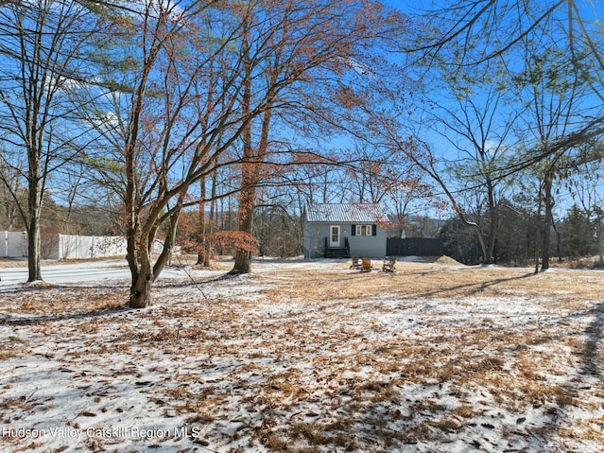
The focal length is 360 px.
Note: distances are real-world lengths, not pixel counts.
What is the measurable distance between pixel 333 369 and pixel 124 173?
590cm

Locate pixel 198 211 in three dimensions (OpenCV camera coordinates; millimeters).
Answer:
(-3745, -543, 13067)

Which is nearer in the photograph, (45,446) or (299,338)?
(45,446)

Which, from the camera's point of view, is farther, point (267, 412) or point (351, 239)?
point (351, 239)

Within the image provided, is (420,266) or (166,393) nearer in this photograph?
(166,393)

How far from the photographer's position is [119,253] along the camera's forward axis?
29689 millimetres

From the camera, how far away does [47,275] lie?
45.9ft

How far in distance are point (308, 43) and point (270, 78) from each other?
86 centimetres

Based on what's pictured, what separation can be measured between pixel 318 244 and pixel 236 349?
2279cm

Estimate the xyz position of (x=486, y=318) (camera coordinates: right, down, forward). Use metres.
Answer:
(3.34, 1.66, 6.58)

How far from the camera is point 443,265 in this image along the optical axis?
2297 centimetres

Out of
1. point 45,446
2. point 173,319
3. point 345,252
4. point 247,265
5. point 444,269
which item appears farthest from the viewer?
point 345,252

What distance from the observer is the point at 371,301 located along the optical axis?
849 centimetres

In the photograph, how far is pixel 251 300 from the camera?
856 centimetres

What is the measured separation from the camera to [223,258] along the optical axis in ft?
88.5

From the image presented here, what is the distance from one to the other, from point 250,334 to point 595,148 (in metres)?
5.60

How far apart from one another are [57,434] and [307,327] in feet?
12.8

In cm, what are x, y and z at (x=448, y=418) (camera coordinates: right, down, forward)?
(113, 149, 281)

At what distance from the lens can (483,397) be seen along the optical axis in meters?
3.19

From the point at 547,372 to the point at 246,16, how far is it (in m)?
6.84

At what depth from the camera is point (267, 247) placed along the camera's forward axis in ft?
110

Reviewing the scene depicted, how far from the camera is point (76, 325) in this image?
5.70 meters

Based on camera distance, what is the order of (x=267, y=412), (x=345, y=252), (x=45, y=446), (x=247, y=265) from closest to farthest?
(x=45, y=446) → (x=267, y=412) → (x=247, y=265) → (x=345, y=252)
